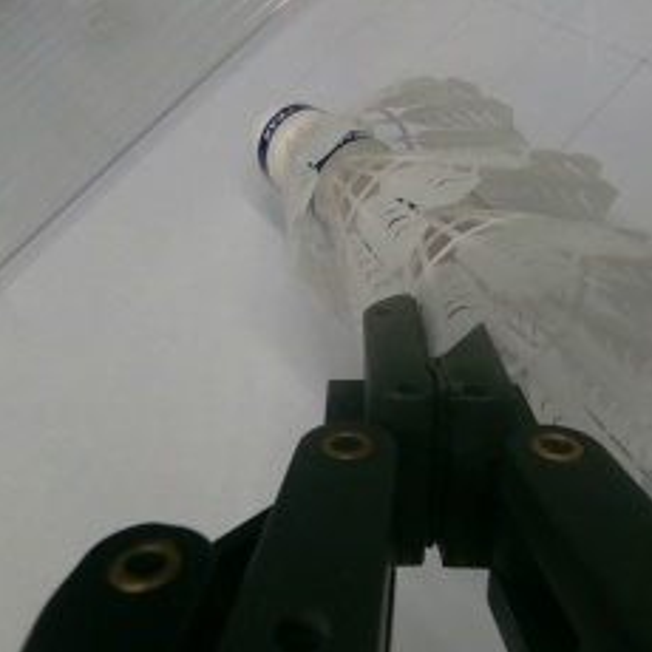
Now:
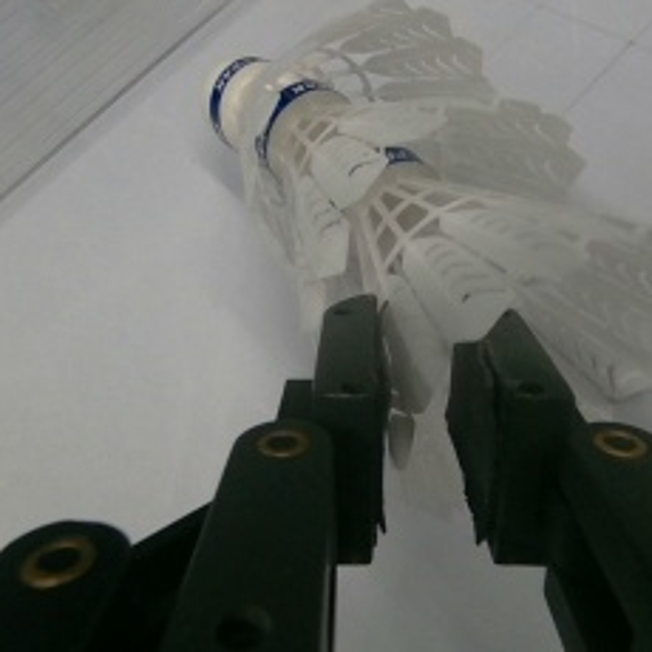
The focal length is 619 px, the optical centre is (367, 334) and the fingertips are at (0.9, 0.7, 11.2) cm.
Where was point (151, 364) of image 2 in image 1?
[200, 367]
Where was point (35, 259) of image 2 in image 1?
[92, 268]
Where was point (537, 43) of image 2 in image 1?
[556, 61]
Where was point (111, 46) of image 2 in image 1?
[158, 66]
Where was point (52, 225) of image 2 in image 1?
[107, 236]
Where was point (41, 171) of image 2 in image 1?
[95, 185]
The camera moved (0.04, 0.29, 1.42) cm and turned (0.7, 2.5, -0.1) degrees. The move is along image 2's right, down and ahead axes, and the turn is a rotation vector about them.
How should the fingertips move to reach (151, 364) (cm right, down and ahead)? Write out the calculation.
Match in image 1: (200, 367)
Lens distortion: small
With the camera's turn undone = (200, 367) rotated by (-0.7, -2.5, 0.1) degrees = (170, 375)
Shift in x = 170 − 151 = 19 px
Pixels from centre = 170 − 367 = -197 px
Depth = (focal length × move right − pixels from centre × move ahead) / shift = (619 × 0.04 − (-197) × 1.42) / 19 = (24.76 − (-279.74)) / 19 = 304.5 / 19 = 16.0 cm
Right of the camera = (x − centre x) × depth / focal length = (151 − 367) × 16.0 / 619 = -5.6 cm
Down from the camera = (y − centre y) × depth / focal length = (364 − 334) × 16.0 / 619 = 0.8 cm
From the fingertips = (right, down, depth) − fingertips = (-5.6, 0.8, 16.0) − (0.9, 0.7, 11.2) = (-6.5, 0.1, 4.8) cm
Between the fingers? no
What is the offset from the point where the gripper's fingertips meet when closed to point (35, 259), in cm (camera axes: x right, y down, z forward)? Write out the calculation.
Match in image 1: (92, 268)
Lens distortion: small
With the camera's turn undone = (92, 268) rotated by (-0.7, -2.5, 0.1) degrees = (59, 274)
Shift in x = 59 − 35 = 24 px
Pixels from centre = 59 − 367 = -308 px
Depth = (focal length × move right − pixels from centre × move ahead) / shift = (619 × 0.04 − (-308) × 1.42) / 24 = (24.76 − (-437.36)) / 24 = 462.12 / 24 = 19.3 cm
Right of the camera = (x − centre x) × depth / focal length = (35 − 367) × 19.3 / 619 = -10.4 cm
Down from the camera = (y − centre y) × depth / focal length = (259 − 334) × 19.3 / 619 = -2.3 cm
From the fingertips = (right, down, depth) − fingertips = (-10.4, -2.3, 19.3) − (0.9, 0.7, 11.2) = (-11.3, -3.0, 8.1) cm
Between the fingers? no
